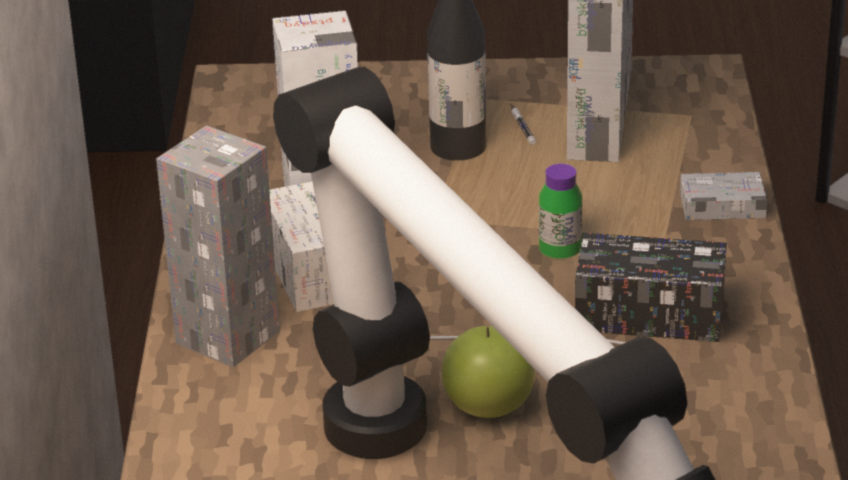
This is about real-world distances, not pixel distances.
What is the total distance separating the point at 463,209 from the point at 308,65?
0.462m

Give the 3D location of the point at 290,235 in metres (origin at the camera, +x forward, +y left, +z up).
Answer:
(2.167, 0.127, 0.004)

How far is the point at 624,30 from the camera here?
7.746ft

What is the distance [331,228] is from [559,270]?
38.7 centimetres

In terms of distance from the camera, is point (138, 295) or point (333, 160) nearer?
point (333, 160)

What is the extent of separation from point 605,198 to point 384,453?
47.5 centimetres

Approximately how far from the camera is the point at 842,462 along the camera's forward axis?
121.46 inches

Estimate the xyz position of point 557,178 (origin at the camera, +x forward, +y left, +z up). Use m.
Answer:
(2.205, -0.129, 0.060)

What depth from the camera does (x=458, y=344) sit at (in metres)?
2.010

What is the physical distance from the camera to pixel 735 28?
162.72 inches

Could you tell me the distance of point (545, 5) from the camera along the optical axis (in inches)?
166.42

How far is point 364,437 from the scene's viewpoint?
6.470 feet

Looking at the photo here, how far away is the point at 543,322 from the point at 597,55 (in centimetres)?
70.2

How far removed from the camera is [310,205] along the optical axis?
7.254 ft

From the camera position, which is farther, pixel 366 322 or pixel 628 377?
pixel 366 322

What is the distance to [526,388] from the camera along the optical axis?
2.007m
